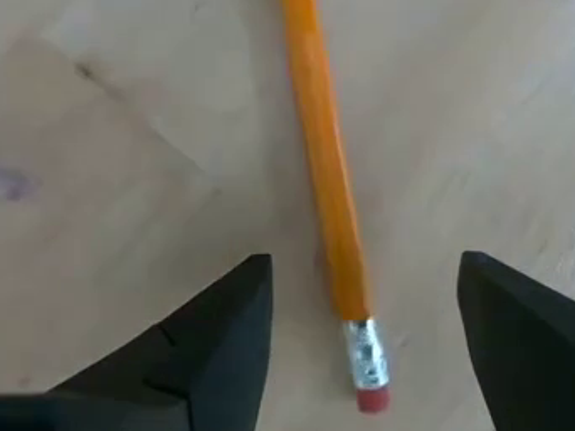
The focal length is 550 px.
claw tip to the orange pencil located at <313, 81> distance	5 centimeters.
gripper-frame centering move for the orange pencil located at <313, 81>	Left by 1 centimeter / up by 4 centimeters.
